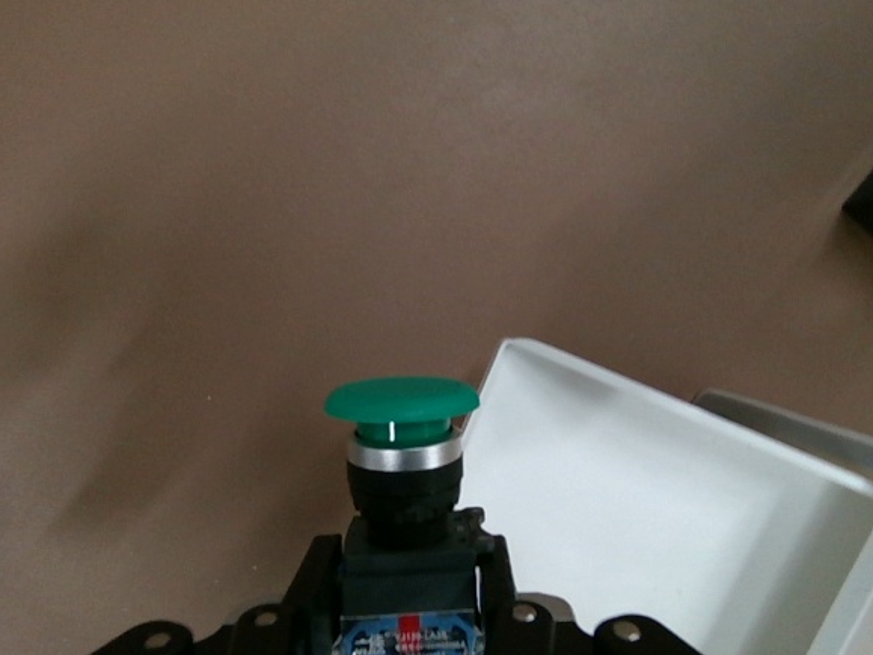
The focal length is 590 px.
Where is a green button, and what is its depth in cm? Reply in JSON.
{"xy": [401, 402], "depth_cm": 13.7}
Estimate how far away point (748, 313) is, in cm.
35.7
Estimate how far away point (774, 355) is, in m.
0.362
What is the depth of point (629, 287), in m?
0.350
